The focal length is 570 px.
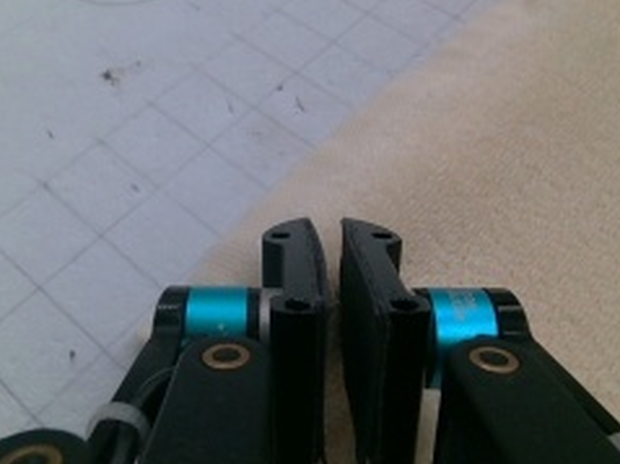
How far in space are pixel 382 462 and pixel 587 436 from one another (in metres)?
0.033

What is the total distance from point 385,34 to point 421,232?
8.5 centimetres

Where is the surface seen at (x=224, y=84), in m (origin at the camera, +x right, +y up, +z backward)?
(-0.027, 0.045, -0.172)

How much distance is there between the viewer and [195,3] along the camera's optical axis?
0.627ft

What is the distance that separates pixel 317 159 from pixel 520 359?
0.320 feet

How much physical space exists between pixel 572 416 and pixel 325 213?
3.33 inches

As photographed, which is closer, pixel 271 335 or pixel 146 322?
pixel 271 335

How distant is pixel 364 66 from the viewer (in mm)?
182

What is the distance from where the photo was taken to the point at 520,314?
0.280ft

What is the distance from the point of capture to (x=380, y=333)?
0.080 metres

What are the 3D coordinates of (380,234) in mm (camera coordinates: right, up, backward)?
(13, -1, -108)

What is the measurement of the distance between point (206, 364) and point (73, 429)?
6.5 centimetres

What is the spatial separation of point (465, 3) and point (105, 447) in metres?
0.193

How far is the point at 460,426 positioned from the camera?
0.069m

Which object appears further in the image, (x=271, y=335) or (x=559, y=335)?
(x=559, y=335)

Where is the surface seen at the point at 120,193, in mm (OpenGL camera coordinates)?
(-51, 10, -148)

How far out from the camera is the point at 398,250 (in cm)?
10.6

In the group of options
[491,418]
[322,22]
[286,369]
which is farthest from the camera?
[322,22]

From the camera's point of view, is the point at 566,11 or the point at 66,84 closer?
the point at 66,84

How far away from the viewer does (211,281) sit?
0.132 metres

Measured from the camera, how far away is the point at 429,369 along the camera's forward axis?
3.29 inches

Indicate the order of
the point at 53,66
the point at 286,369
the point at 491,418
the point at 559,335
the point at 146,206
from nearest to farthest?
the point at 491,418
the point at 286,369
the point at 559,335
the point at 146,206
the point at 53,66

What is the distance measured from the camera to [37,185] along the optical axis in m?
0.146
